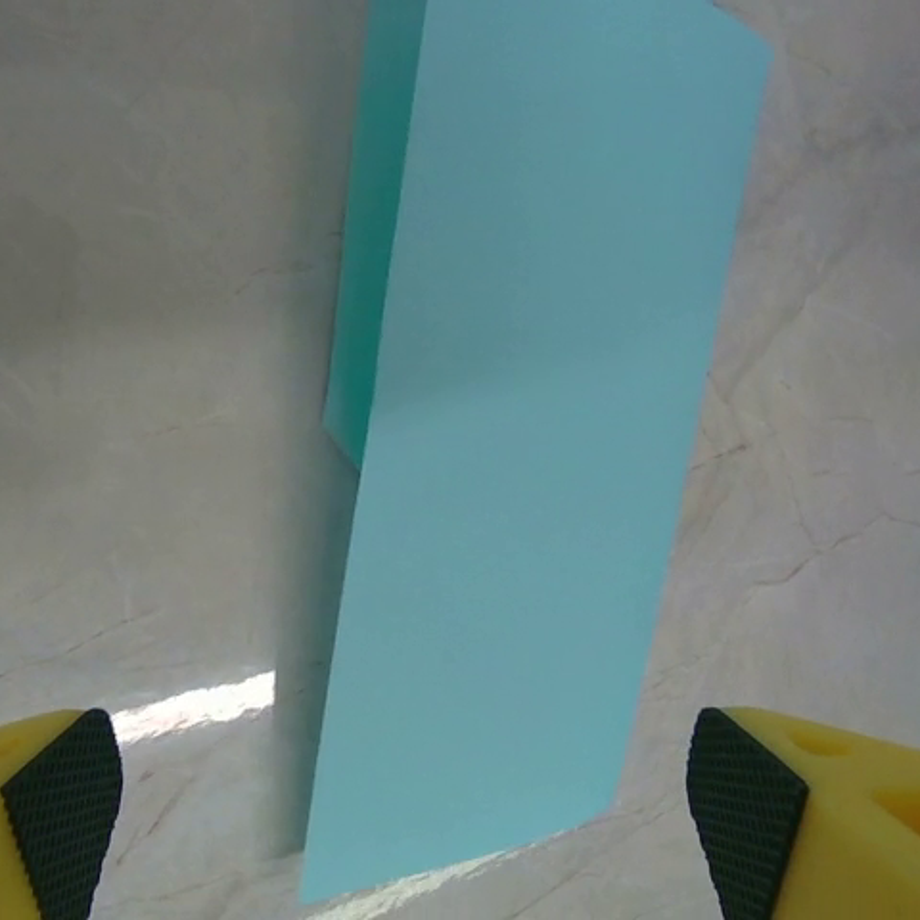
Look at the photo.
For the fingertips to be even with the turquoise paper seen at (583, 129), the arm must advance 96 millimetres.
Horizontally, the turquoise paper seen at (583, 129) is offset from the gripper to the right.
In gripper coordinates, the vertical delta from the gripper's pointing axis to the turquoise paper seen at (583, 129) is 67 millimetres up.
